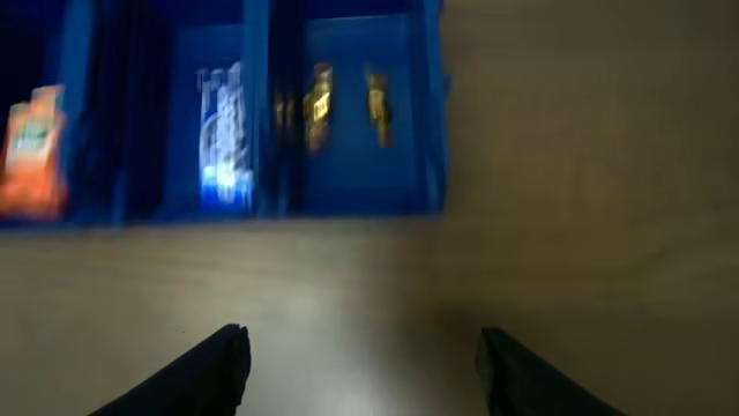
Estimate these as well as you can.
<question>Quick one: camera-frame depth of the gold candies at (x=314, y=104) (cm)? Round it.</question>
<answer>28</answer>
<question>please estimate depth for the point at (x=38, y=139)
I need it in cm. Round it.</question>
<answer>23</answer>
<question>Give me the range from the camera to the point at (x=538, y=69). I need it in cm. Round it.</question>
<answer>28</answer>
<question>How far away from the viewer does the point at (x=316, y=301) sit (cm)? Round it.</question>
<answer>25</answer>
